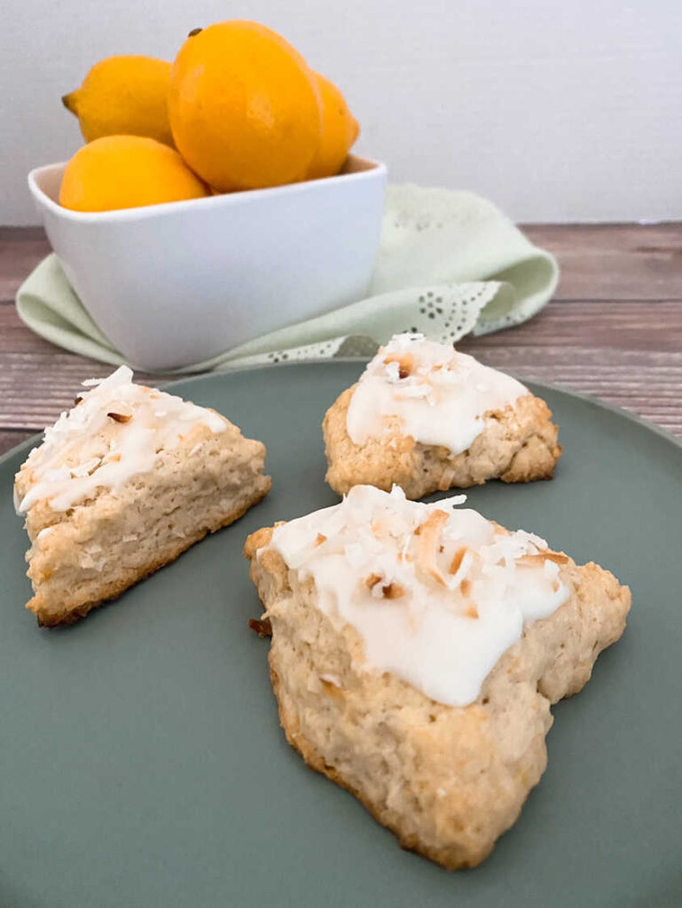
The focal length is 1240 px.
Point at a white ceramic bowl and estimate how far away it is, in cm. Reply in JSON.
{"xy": [216, 260], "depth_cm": 48.5}
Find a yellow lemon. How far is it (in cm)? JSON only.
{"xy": [244, 107], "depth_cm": 44.5}
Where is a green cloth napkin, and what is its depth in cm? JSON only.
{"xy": [409, 286], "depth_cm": 55.4}
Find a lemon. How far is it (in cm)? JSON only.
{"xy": [126, 176], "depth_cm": 46.4}
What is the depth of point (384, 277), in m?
0.563
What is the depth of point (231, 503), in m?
0.407
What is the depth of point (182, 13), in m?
0.636
